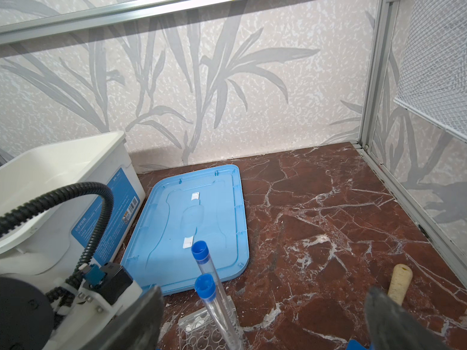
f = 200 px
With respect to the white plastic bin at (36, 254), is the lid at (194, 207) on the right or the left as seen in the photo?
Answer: Right.
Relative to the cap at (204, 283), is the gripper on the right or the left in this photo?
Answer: Right.
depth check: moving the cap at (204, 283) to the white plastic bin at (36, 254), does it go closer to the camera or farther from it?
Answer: Farther.
